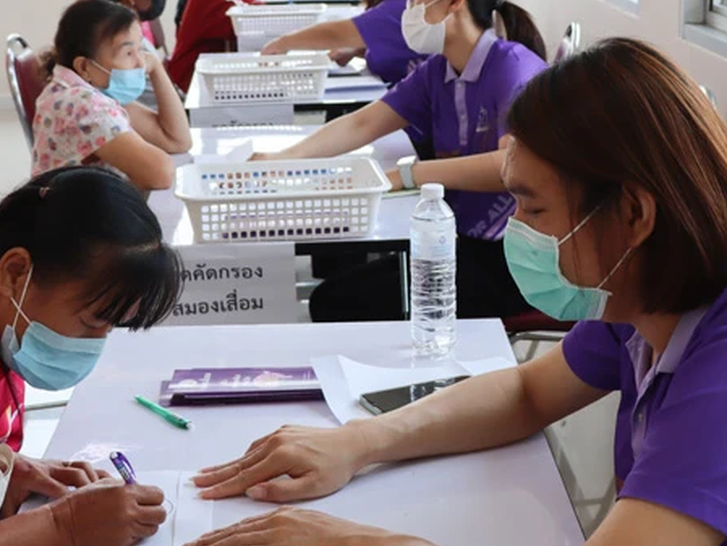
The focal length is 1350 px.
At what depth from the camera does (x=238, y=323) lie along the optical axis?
2774 millimetres

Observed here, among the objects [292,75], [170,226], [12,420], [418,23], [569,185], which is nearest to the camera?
[569,185]

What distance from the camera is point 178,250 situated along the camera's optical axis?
269cm

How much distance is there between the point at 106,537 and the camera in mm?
1435

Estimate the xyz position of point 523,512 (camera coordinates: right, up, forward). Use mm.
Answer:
(180, -269, 1513)

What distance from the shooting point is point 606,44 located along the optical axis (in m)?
1.39

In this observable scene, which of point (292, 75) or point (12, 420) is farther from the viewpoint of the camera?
point (292, 75)

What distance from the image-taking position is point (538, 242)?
1459 millimetres

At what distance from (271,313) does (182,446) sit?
1.02m

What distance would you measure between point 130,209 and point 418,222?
1.18 meters

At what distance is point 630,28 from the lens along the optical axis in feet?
14.5

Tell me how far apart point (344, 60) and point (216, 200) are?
2454 mm

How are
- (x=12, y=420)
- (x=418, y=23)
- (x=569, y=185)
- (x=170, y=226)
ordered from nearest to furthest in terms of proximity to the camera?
(x=569, y=185) → (x=12, y=420) → (x=170, y=226) → (x=418, y=23)

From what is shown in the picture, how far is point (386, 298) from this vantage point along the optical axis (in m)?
3.20

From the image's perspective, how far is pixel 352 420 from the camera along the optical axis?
1.73m

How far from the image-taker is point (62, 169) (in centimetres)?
160

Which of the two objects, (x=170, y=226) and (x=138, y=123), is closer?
(x=170, y=226)

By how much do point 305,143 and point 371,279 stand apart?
0.42 metres

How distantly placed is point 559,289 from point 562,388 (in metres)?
0.27

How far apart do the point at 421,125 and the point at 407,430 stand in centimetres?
212

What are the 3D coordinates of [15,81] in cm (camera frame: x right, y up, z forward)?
(-109, 60, 435)

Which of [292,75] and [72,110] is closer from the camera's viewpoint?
[72,110]

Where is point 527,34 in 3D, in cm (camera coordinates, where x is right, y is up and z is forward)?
(44, 64, 360)
